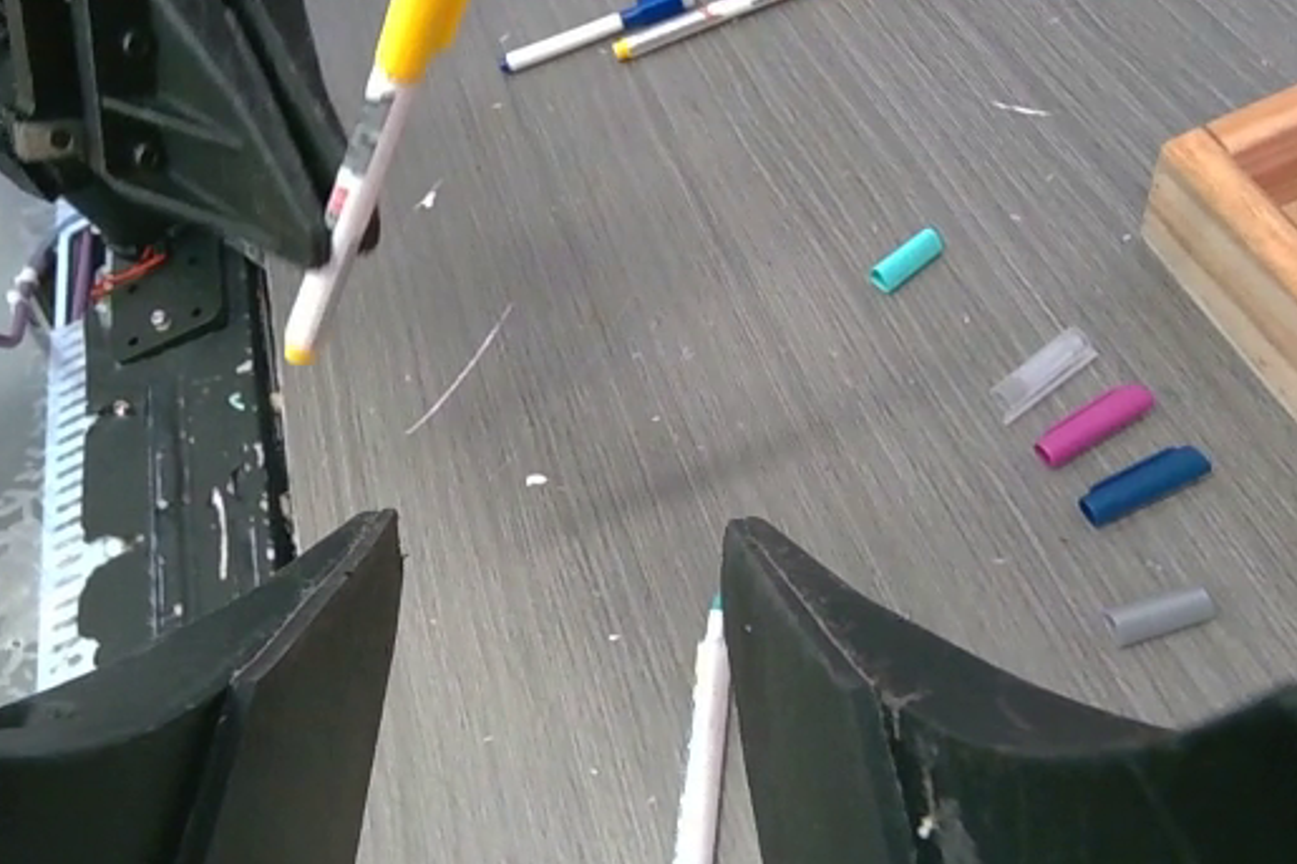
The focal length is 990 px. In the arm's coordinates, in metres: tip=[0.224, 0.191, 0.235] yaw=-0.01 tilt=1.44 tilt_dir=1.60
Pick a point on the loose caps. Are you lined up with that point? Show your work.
Loose caps: at (1096, 424)
Spot straight below the gripper: (749, 811)
Gap right in the image ~ 0.137 m
Gap up in the image ~ 0.120 m
Image right, in the arm's axes = (cos(yaw), sin(yaw)) = (cos(-0.01), sin(-0.01)) = (1.000, -0.010)
Image up, in the arm's axes = (-sin(yaw), cos(yaw)) = (0.010, 1.000)
Move = gap right * image right + gap up * image up = 0.137 * (1.000, -0.010) + 0.120 * (0.010, 1.000) = (0.138, 0.119) m
Target = tip + move = (0.224, 0.191) + (0.138, 0.119) = (0.362, 0.310) m
Length of the move = sqrt(0.138**2 + 0.119**2) = 0.182 m
Lined up (within 0.02 m)? 0.182 >= 0.02, so no
